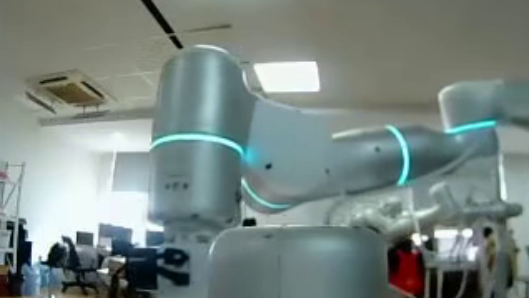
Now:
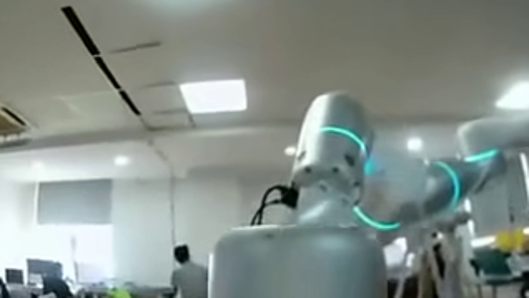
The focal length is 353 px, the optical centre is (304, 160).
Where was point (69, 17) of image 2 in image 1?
[143, 0]
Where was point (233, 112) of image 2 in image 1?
[307, 93]
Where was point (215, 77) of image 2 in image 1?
[287, 59]
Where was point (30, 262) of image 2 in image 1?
[102, 226]
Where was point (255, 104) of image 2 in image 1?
[328, 86]
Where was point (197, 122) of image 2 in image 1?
[271, 101]
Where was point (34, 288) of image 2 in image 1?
[102, 250]
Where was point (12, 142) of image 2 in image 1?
[91, 113]
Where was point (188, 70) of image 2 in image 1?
[260, 51]
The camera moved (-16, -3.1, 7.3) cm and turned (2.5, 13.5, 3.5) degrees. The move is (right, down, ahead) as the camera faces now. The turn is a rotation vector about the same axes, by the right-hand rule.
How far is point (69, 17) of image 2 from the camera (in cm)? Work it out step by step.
In image 1: (143, 0)
Lens distortion: too large to triangulate
Depth ~ 183.5 cm
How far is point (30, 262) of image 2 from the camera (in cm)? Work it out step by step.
In image 1: (102, 226)
Lens distortion: too large to triangulate
Depth ~ 383.7 cm
